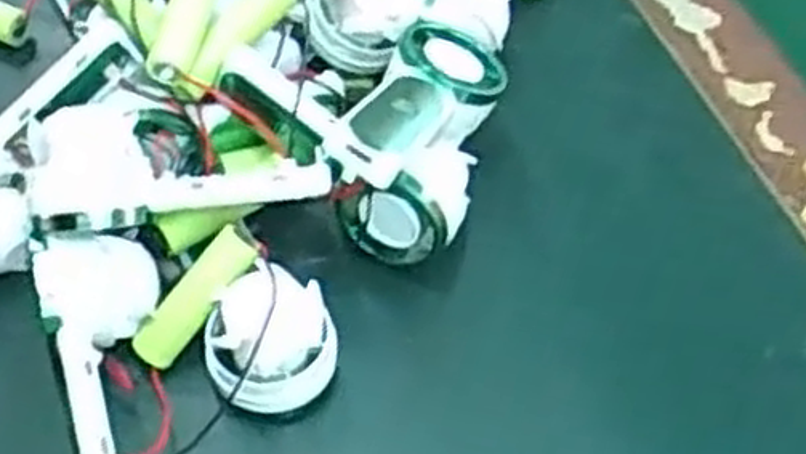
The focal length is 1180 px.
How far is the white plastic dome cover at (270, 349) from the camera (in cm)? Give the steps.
Endpoints: (270, 261), (270, 420)
True size: about 5.0 cm
Size in the image = 420 - 261 = 159 px
Depth = focal length * true size / size in the image = 1180 * 5.0 / 159 = 37.1 cm
